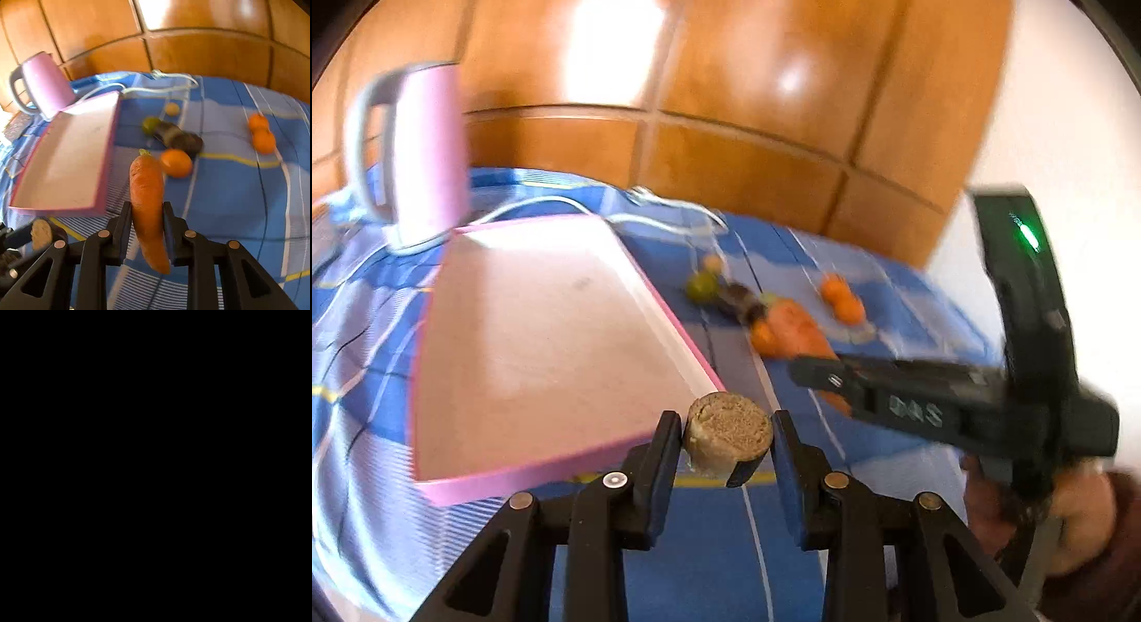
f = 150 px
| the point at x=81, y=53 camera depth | 0.415 m |
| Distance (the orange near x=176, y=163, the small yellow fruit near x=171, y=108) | 0.138 m |
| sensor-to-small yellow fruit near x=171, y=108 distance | 0.264 m |
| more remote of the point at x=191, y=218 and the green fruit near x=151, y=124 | the green fruit near x=151, y=124 |
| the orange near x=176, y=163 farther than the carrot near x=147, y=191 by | 0.060 m |
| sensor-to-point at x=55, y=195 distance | 0.183 m |
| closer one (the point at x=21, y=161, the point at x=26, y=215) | the point at x=26, y=215 |
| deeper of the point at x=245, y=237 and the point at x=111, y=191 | the point at x=111, y=191 |
